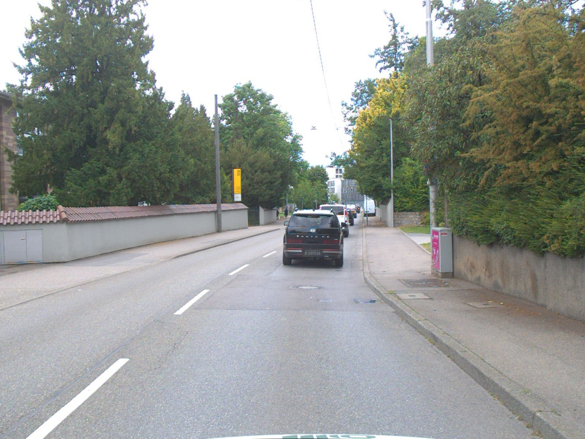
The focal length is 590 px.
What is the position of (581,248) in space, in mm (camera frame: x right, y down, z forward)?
(3723, 359, 7562)

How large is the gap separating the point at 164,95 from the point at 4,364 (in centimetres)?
2822

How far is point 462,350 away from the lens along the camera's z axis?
6.57m

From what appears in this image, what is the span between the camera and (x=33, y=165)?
28664 millimetres

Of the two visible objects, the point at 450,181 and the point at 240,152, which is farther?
the point at 240,152

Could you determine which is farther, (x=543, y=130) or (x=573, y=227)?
(x=543, y=130)

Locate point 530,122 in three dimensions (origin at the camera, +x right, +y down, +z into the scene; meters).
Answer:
(3.40, -1.32, 8.41)

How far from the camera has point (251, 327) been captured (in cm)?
854

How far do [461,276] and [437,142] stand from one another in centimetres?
336

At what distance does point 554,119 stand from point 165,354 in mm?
6167

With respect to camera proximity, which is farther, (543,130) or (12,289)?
(12,289)

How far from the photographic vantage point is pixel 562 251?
8.06 meters

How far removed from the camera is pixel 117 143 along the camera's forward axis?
27032mm

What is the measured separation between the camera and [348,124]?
55104mm

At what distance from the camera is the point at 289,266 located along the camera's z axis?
18.3m

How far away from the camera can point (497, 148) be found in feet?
32.0

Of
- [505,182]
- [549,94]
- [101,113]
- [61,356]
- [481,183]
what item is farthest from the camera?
[101,113]

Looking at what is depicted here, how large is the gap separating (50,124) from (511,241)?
82.4 feet

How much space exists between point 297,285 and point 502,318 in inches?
238

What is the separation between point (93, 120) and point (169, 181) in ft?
16.7

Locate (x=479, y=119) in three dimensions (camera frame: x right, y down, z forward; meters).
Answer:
(3.33, -1.70, 10.48)

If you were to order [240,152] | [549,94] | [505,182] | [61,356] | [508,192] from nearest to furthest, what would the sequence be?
[61,356], [549,94], [505,182], [508,192], [240,152]

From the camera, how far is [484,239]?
11103 mm
